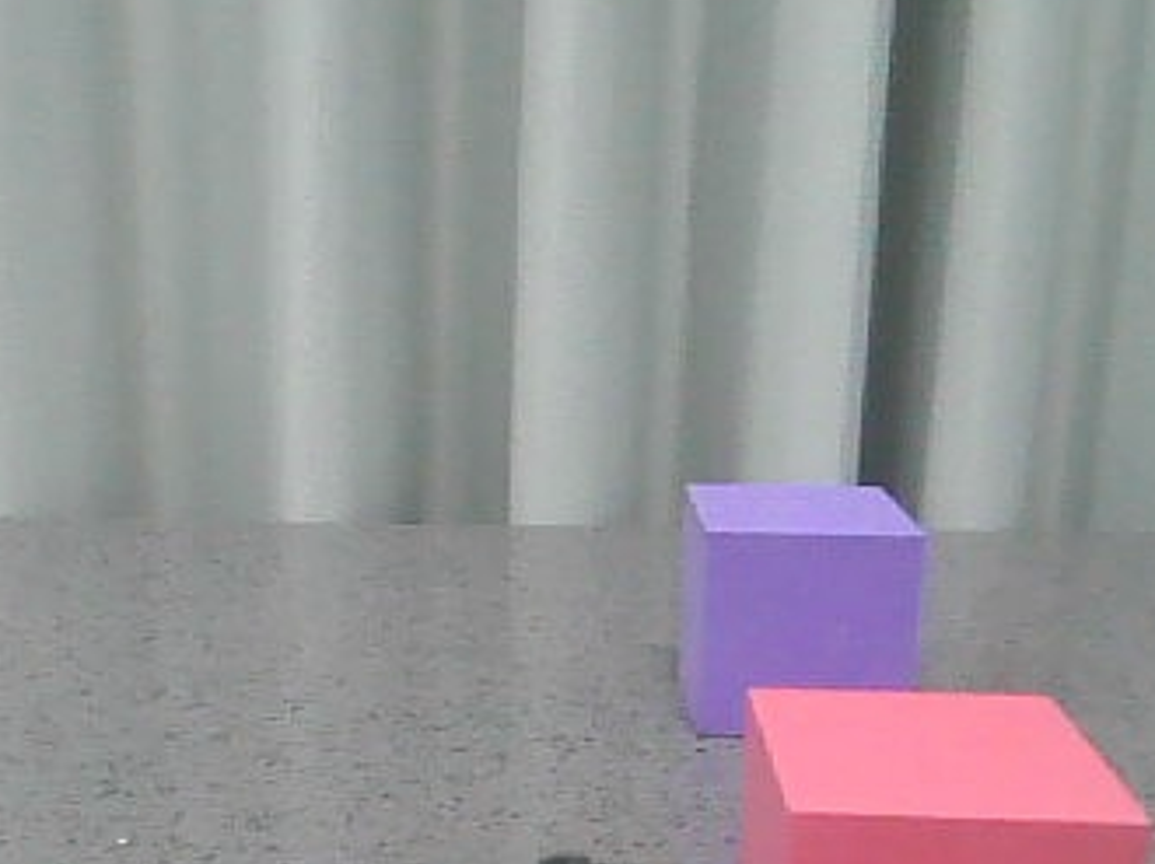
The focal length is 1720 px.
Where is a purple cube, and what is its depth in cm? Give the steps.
Position in the image: (803, 575)
Edge pixels: (685, 606), (919, 612)
Apparent span = √((919 − 685)² + (612 − 606)²) = 234 px
Real span ≈ 6.4 cm
Depth = focal length × real span ÷ apparent span = 1720 × 6.4 ÷ 234 = 47.0 cm
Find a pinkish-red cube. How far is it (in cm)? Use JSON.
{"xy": [943, 855], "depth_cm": 28.9}
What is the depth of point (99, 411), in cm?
71.3
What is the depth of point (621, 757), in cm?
46.8
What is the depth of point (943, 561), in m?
0.67
